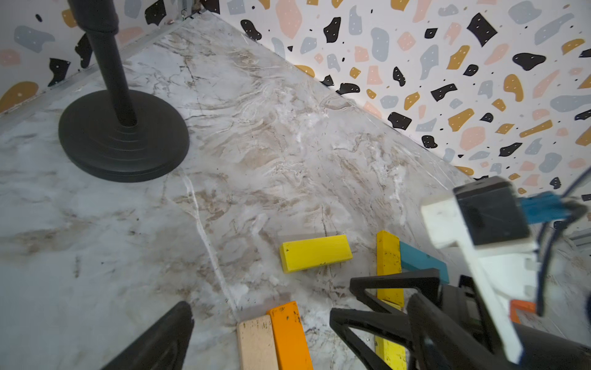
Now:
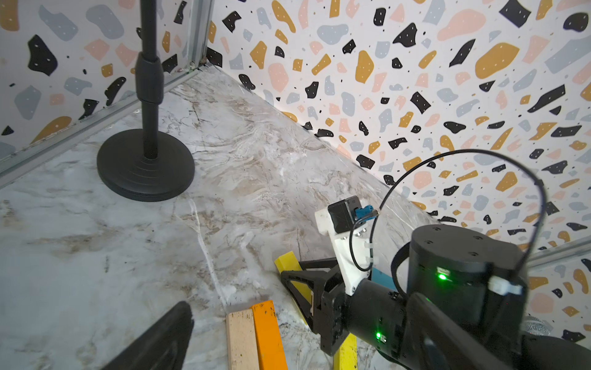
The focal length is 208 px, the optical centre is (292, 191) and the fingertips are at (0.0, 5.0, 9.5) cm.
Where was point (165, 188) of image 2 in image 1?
[150, 164]
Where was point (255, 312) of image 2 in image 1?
[273, 318]
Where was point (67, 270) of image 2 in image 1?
[24, 277]
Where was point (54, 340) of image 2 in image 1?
out of view
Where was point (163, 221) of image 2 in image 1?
[151, 206]
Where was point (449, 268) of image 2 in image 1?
out of view
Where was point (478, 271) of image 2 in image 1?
out of view
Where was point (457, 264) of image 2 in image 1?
out of view
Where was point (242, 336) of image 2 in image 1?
[257, 352]
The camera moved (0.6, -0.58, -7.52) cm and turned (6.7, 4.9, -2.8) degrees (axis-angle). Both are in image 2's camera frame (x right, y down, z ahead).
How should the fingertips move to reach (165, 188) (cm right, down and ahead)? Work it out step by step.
In image 1: (150, 164)
Lens distortion: small
With the camera's turn undone = (150, 164) rotated by (-6.7, -4.9, 2.8) degrees = (125, 180)
Shift in x = 125 - 165 = -40 px
Pixels from centre = 125 - 292 = -167 px
Depth = (focal length * move right - pixels from centre * move ahead) / shift = (208 * 0.6 - (-167) * (-7.52)) / (-40) = (124.8 - 1255.84) / (-40) = -1131.04 / (-40) = 28.3 cm
Right of the camera = (x - centre x) * depth / focal length = (165 - 292) * 28.3 / 208 = -17.3 cm
Down from the camera = (y - centre y) * depth / focal length = (188 - 191) * 28.3 / 208 = -0.4 cm
From the fingertips = (right, down, depth) - fingertips = (-17.3, -0.4, 28.3) - (0.0, 5.0, 9.5) = (-17.3, -5.4, 18.8) cm
Between the fingers? no
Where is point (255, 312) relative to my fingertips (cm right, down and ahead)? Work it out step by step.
In image 1: (273, 318)
Lens distortion: small
With the camera's turn undone = (273, 318) rotated by (-6.7, -4.9, 2.8) degrees = (245, 355)
Shift in y = 355 - 312 = 43 px
Pixels from centre = 355 - 191 = 164 px
Depth = (focal length * move down - pixels from centre * move ahead) / shift = (208 * (-0.58) - 164 * (-7.52)) / 43 = (-120.64 - (-1233.28)) / 43 = 1112.64 / 43 = 25.9 cm
Right of the camera ≈ -4.6 cm
Down from the camera ≈ 14.0 cm
From the fingertips = (right, down, depth) - fingertips = (-4.6, 14.0, 25.9) - (0.0, 5.0, 9.5) = (-4.6, 9.0, 16.4) cm
Between the fingers? no
